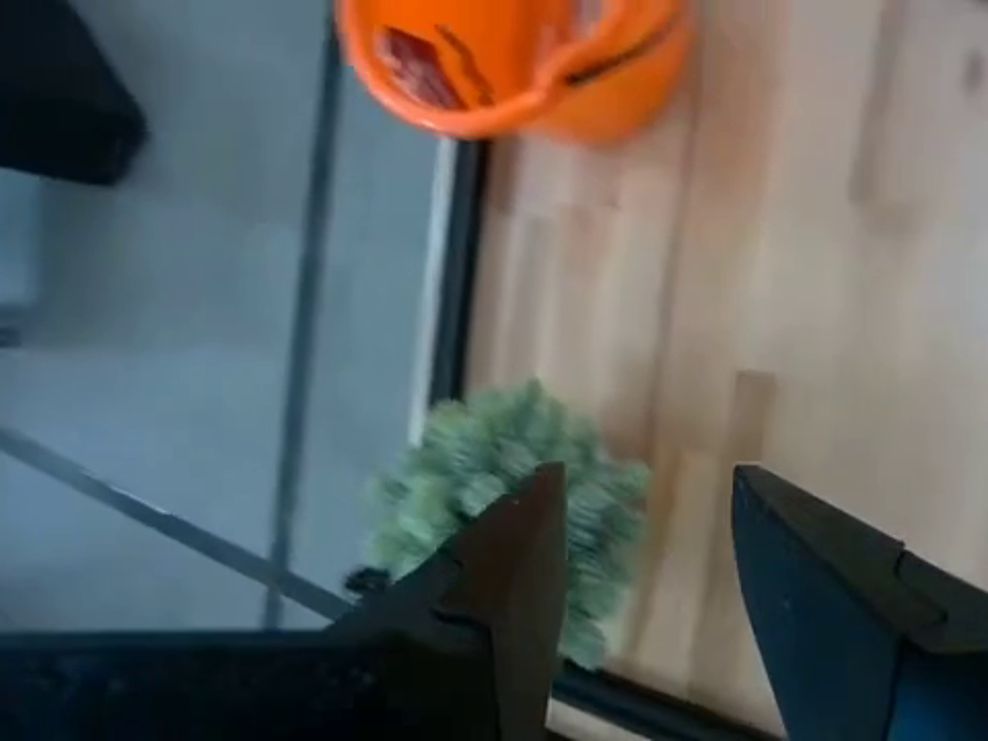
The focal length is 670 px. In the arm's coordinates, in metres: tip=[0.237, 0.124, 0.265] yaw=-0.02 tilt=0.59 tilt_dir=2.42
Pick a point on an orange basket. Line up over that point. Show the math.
Orange basket: at (486, 71)
Spot straight below the gripper: (847, 418)
Error right in the picture ≈ -0.192 m
Error up in the picture ≈ 0.205 m
Picture right, in the arm's axes = (cos(yaw), sin(yaw)) = (cos(-0.02), sin(-0.02)) = (1.000, -0.020)
Picture up, in the arm's axes = (-sin(yaw), cos(yaw)) = (0.020, 1.000)
Move = error right * picture right + error up * picture up = -0.192 * (1.000, -0.020) + 0.205 * (0.020, 1.000) = (-0.188, 0.209) m
Target = tip + move = (0.237, 0.124) + (-0.188, 0.209) = (0.049, 0.333) m
Distance to move = sqrt((-0.188)^2 + 0.209^2) = 0.281 m
Already lined up (within 0.02 m)? 0.281 >= 0.02, so no
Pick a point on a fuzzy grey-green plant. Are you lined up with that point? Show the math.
Fuzzy grey-green plant: at (513, 431)
Spot straight below the gripper: (847, 418)
Error right in the picture ≈ -0.147 m
Error up in the picture ≈ -0.005 m
Picture right, in the arm's axes = (cos(yaw), sin(yaw)) = (cos(-0.02), sin(-0.02)) = (1.000, -0.020)
Picture up, in the arm's axes = (-sin(yaw), cos(yaw)) = (0.020, 1.000)
Move = error right * picture right + error up * picture up = -0.147 * (1.000, -0.020) + (-0.005) * (0.020, 1.000) = (-0.147, -0.002) m
Target = tip + move = (0.237, 0.124) + (-0.147, -0.002) = (0.090, 0.122) m
Distance to move = sqrt((-0.147)^2 + (-0.002)^2) = 0.147 m
Lined up (within 0.02 m)? 0.147 >= 0.02, so no
